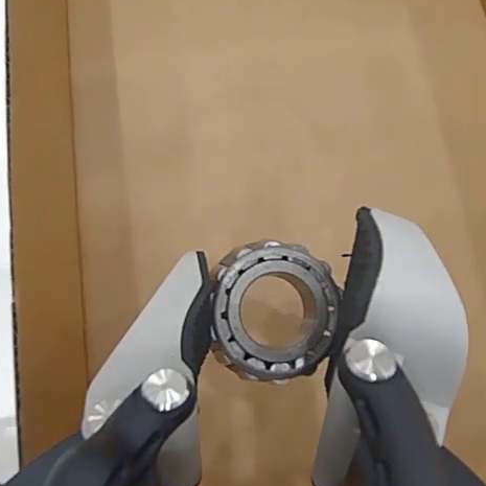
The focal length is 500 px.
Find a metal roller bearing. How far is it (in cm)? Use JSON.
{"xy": [248, 263], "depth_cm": 12.1}
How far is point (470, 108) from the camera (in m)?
0.221
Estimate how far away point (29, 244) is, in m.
0.147
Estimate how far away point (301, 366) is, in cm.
12.0
